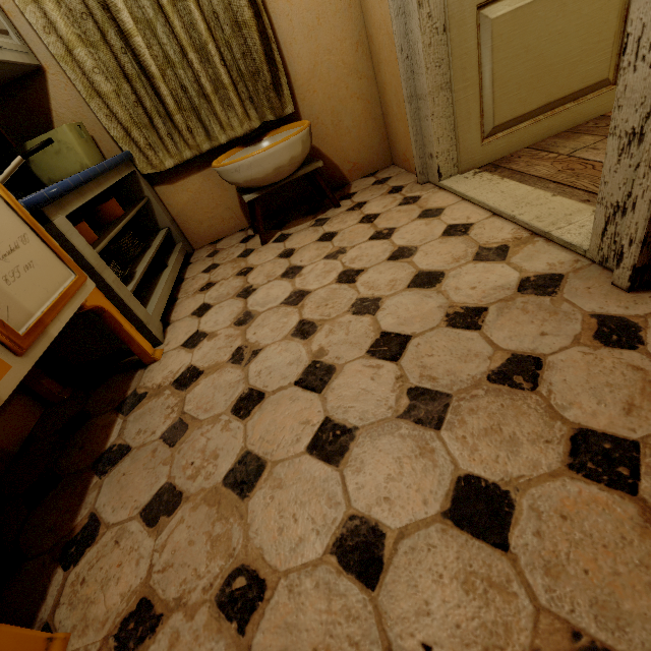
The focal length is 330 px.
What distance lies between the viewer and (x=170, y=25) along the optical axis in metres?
1.91

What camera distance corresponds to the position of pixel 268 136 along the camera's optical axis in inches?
94.3

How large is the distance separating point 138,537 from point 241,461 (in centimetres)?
34

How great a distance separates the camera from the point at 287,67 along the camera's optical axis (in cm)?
221

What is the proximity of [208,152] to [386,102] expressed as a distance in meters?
1.33

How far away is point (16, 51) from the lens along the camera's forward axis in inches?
69.9

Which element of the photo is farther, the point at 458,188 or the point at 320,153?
the point at 320,153

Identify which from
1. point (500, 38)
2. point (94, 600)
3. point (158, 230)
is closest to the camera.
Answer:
point (94, 600)

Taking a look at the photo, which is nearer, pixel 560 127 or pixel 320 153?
pixel 560 127

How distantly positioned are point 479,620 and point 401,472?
30 centimetres

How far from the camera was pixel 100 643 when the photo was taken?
0.76 m

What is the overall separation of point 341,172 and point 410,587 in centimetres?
268

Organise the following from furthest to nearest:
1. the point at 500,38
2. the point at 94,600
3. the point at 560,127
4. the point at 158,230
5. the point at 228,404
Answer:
the point at 158,230 > the point at 560,127 > the point at 500,38 > the point at 228,404 > the point at 94,600

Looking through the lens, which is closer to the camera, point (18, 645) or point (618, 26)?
point (18, 645)

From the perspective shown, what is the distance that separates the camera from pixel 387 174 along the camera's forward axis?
8.35ft

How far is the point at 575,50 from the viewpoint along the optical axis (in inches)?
67.7

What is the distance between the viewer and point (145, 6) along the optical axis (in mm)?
1884

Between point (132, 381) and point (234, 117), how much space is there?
1847 millimetres

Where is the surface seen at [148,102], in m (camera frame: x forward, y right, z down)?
(2.11, -1.15, -1.45)

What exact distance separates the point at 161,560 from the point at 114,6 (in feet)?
8.68

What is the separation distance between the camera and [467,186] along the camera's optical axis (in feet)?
6.01

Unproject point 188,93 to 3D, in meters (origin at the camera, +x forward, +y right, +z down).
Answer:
(2.13, -0.89, -1.52)

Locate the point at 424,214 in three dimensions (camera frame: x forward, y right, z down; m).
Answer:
(1.83, 0.56, -0.62)
